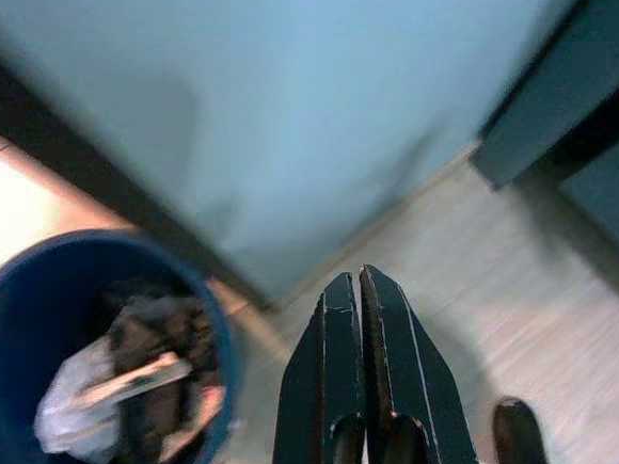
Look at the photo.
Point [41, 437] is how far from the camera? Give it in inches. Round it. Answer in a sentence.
The estimated depth of point [41, 437] from the camera is 19 inches.
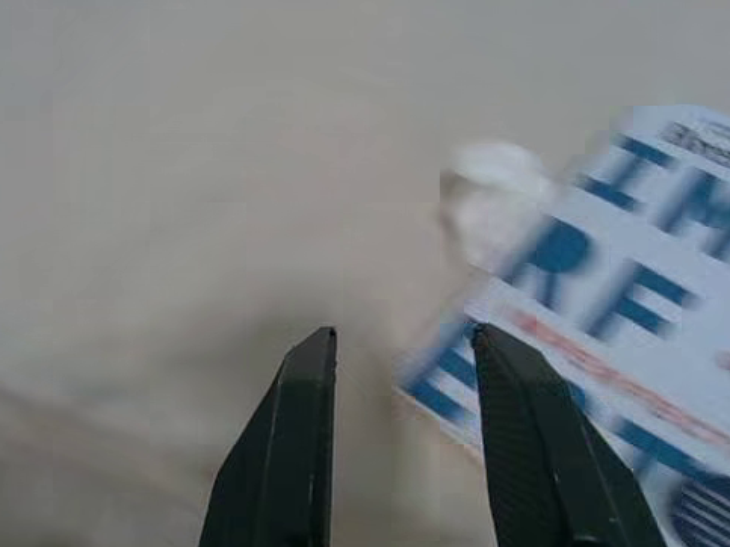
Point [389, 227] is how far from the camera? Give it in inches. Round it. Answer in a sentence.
The estimated depth of point [389, 227] from the camera is 11 inches.
